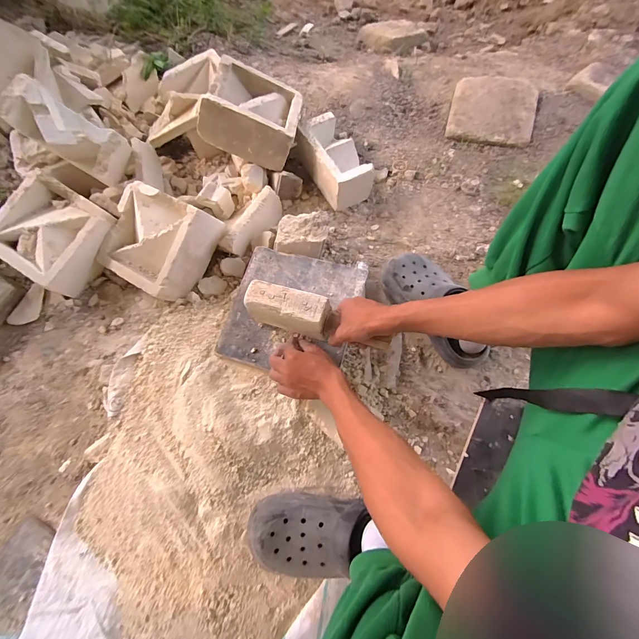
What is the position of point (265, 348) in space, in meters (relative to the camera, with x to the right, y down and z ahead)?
(-0.102, 0.056, 0.616)

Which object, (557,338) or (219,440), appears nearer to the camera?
(557,338)

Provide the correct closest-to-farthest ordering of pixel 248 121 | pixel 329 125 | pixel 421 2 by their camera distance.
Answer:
pixel 248 121 → pixel 329 125 → pixel 421 2

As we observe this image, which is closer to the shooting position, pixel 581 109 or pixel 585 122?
pixel 585 122

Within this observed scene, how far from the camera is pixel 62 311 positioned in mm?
712

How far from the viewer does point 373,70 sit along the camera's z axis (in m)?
0.96

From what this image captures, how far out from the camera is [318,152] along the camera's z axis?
733 mm

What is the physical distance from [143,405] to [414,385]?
0.53 meters

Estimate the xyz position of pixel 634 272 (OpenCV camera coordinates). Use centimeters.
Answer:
(27.5, -4.1, 28.2)

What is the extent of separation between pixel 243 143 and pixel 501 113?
24.72 inches

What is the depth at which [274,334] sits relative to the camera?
0.62 metres

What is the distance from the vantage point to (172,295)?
2.211 ft

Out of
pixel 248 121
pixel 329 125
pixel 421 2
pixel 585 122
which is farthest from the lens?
pixel 421 2

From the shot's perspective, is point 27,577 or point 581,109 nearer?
point 27,577

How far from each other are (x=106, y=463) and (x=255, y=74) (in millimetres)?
879

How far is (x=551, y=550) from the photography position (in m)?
0.24

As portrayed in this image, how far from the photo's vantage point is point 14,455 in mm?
627

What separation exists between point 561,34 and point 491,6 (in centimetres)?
47.8

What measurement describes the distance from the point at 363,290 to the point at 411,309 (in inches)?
8.26

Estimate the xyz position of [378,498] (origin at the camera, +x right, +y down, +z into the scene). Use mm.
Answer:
(57, 171, 309)

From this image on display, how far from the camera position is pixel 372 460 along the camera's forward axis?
0.34m

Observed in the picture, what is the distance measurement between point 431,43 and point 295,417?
146.4 centimetres

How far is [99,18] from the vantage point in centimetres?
98.0
